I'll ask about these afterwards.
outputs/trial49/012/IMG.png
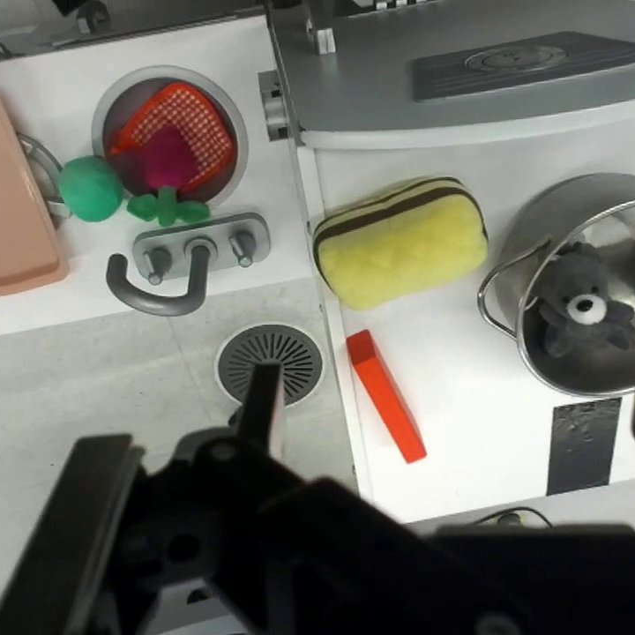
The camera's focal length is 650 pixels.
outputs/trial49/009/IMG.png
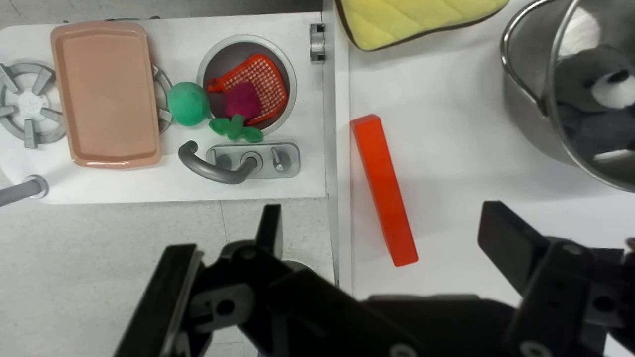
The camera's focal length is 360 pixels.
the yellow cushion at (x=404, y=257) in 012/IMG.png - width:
2.1 inches
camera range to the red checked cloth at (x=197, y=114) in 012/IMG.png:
27.8 inches
